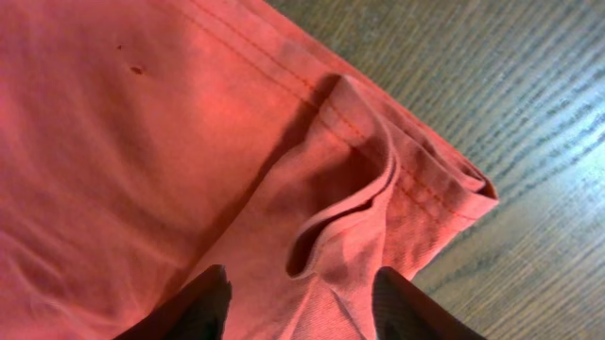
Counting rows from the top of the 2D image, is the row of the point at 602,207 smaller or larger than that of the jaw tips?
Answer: smaller
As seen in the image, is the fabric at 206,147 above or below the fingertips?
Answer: above
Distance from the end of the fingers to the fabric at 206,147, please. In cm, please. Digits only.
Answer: 6.7
